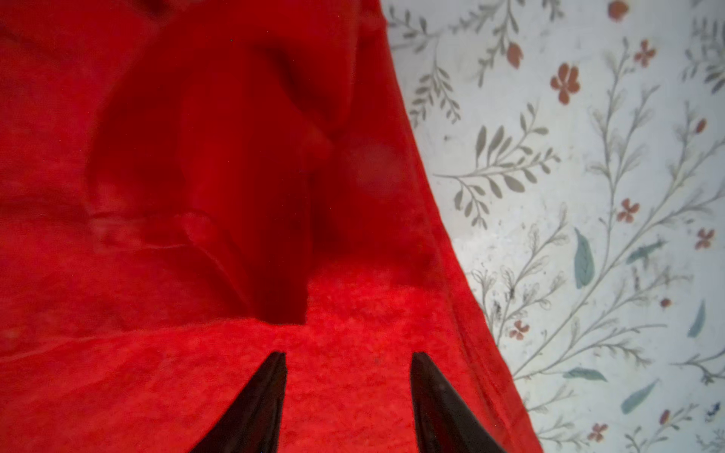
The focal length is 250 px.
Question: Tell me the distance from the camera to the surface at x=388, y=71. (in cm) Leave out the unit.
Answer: 10.9

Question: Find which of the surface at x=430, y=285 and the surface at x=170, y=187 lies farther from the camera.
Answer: surface at x=430, y=285

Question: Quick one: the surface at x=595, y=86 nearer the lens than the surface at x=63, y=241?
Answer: No

